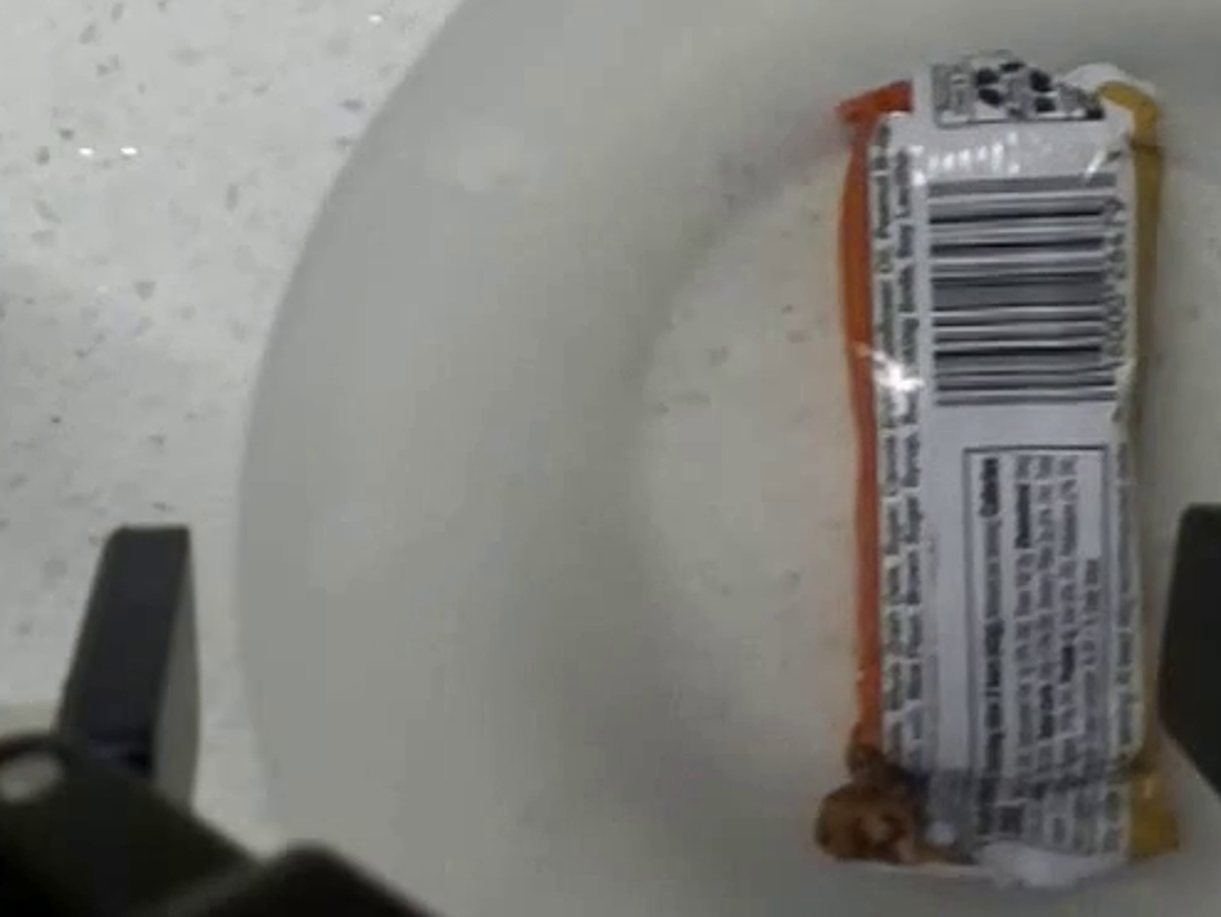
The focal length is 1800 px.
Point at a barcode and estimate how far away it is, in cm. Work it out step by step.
Position in the image: (1024, 233)
Edges: (1024, 179), (1031, 401)
Size in pixels = √((1031 − 1024)² + (401 − 179)²) = 222 px
Actual size ≈ 3.2 cm
Depth = focal length × actual size ÷ size in pixels = 1800 × 3.2 ÷ 222 = 25.9 cm
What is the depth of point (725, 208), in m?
0.284
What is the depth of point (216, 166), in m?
0.298
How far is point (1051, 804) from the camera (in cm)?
27.7
